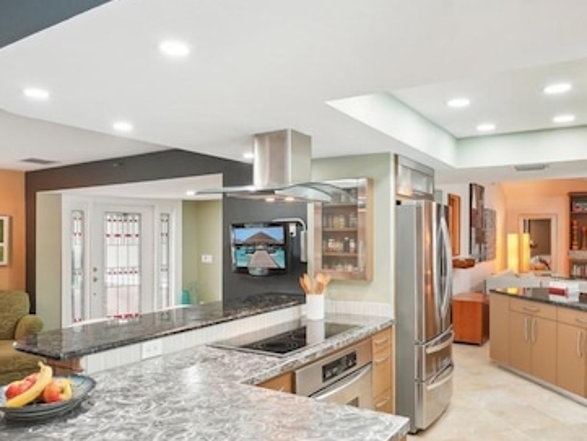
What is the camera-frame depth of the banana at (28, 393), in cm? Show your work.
Opposite edges: (49, 365), (9, 408)
Real span across the view ≈ 20.4 cm
Span in the image = sqrt((49 - 9)^2 + (408 - 365)^2) = 59 px
Focal length ≈ 460 px
Distance = focal length * real span / span in the image = 460 * 20.4 / 59 = 159.1 cm
